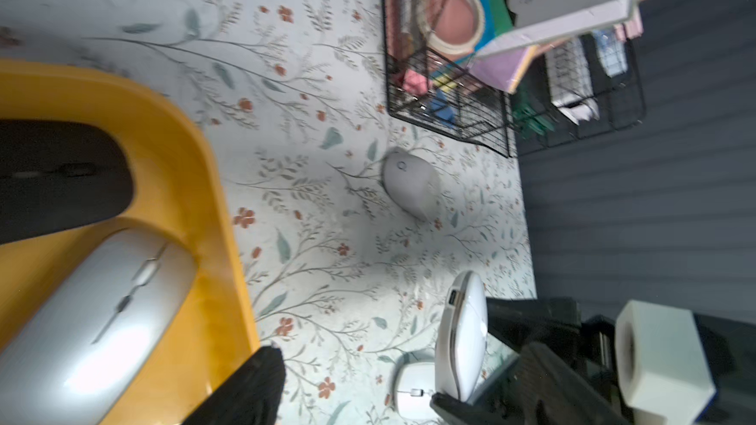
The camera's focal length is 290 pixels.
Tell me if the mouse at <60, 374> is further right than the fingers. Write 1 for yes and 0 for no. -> 0
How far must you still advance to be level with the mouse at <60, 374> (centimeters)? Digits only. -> 2.9
